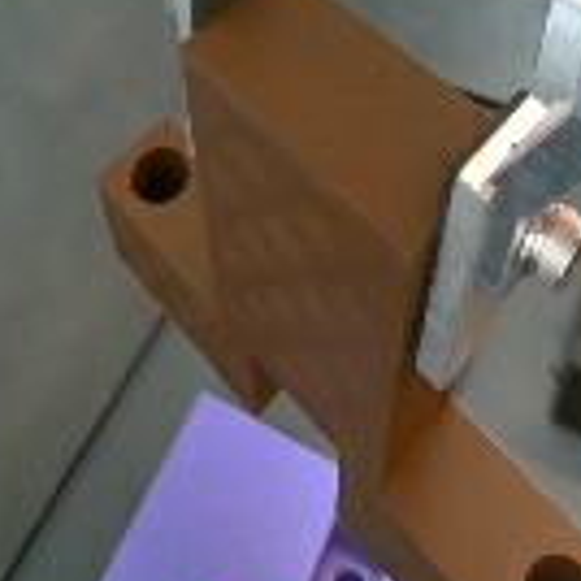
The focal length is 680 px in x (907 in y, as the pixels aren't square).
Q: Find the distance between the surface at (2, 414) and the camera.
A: Its depth is about 16.1 in.
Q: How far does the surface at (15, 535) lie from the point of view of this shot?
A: It's 15.9 in away.
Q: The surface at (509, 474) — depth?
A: The surface at (509, 474) sits about 7.2 in away.
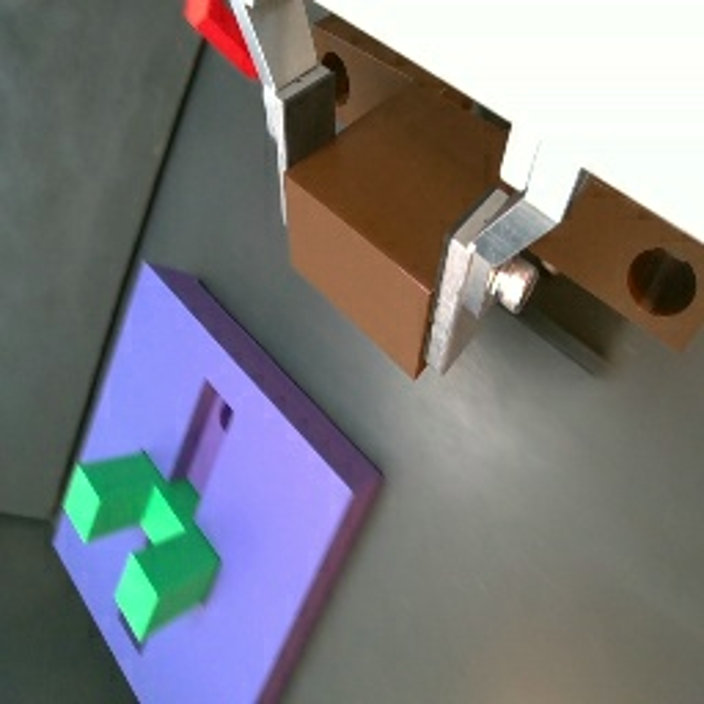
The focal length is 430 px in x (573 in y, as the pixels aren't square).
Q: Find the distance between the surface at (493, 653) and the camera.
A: Its depth is about 11.0 in.
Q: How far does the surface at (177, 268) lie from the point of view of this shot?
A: It's 16.4 in away.
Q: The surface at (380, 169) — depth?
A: The surface at (380, 169) sits about 6.0 in away.
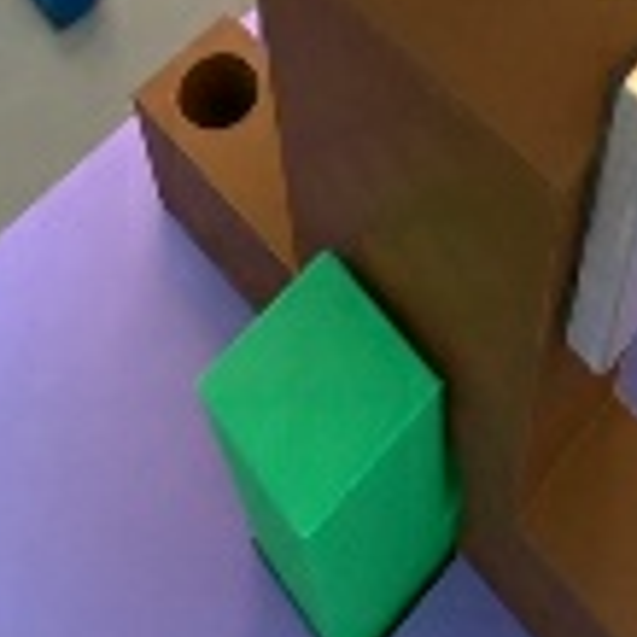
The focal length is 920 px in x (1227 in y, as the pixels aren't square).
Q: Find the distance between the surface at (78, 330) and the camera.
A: Its depth is about 9.1 in.
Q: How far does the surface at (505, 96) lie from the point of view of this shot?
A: It's 4.8 in away.
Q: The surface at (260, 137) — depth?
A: The surface at (260, 137) sits about 8.8 in away.
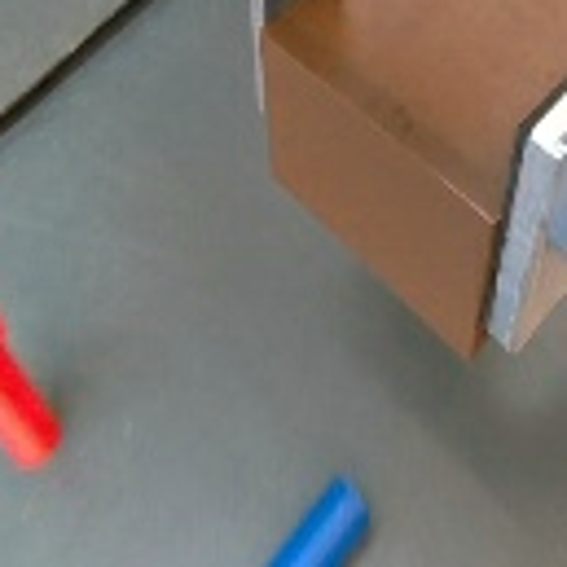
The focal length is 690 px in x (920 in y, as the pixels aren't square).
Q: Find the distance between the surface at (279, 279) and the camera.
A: Its depth is about 10.0 in.
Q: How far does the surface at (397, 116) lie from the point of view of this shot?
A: It's 5.4 in away.
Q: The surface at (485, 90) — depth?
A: The surface at (485, 90) sits about 5.5 in away.
